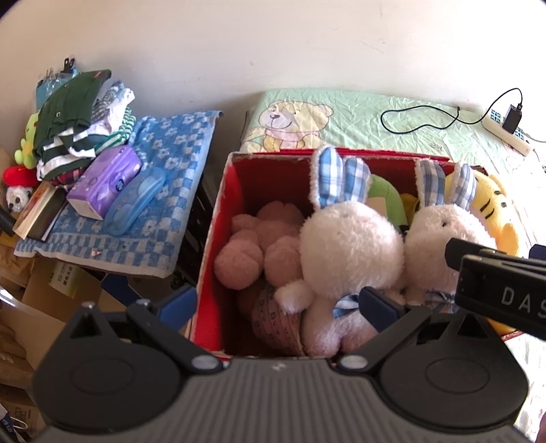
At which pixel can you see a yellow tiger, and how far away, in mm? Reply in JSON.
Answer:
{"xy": [491, 211], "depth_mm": 168}

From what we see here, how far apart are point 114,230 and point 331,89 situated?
568mm

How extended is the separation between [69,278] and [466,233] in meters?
1.408

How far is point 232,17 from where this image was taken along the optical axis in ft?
1.354

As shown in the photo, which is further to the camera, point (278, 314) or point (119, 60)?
point (119, 60)

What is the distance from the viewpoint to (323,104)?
514 millimetres

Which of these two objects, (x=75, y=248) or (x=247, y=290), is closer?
(x=247, y=290)

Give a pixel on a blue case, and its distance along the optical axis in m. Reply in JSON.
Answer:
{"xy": [134, 200], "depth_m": 0.383}

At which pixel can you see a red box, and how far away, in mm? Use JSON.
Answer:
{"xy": [218, 218], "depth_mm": 205}

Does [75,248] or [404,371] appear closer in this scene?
[404,371]

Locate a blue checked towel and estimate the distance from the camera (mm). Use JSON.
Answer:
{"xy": [170, 177], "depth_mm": 441}

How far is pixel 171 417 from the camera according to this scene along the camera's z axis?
0.124 feet

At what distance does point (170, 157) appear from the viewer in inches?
18.69

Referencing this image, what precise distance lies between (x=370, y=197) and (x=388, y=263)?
8.1 cm

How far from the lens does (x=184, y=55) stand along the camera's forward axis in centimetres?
49.2

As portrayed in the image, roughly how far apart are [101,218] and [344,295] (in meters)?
0.449

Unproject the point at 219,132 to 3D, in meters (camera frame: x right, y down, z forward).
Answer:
(-0.184, -0.281, 0.703)

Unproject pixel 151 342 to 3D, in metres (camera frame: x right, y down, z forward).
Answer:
(-0.043, 0.038, 0.070)

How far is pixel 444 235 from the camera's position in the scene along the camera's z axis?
14.3cm

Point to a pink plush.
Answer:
(259, 245)

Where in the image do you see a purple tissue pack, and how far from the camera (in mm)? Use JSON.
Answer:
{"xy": [105, 180], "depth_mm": 385}

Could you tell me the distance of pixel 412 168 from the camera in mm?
232

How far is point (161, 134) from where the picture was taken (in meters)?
0.532
